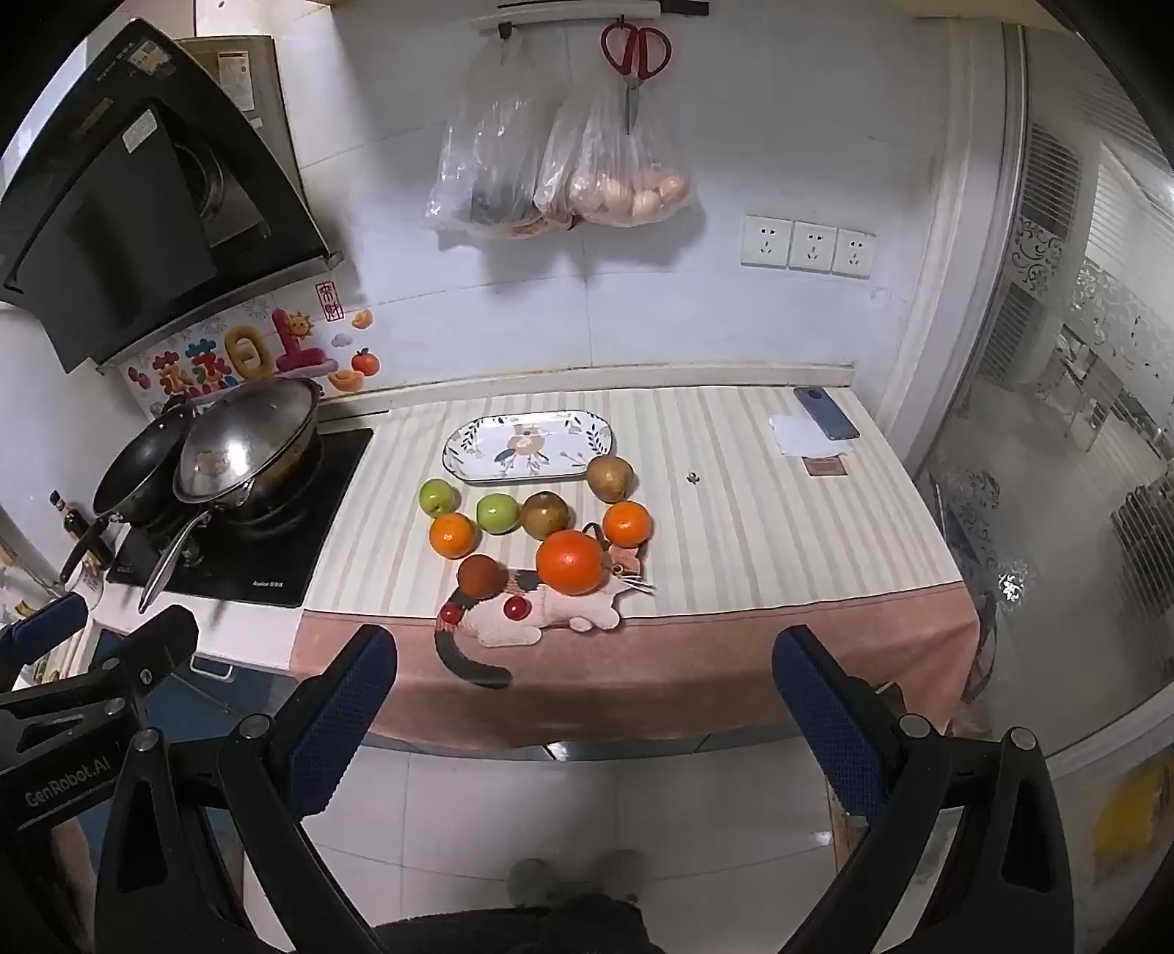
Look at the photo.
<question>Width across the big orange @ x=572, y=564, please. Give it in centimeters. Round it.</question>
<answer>8 centimetres.</answer>
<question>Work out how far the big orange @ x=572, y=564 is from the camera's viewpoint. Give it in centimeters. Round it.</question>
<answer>52 centimetres.</answer>
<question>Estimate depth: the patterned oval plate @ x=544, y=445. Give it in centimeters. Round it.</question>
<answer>73 centimetres.</answer>
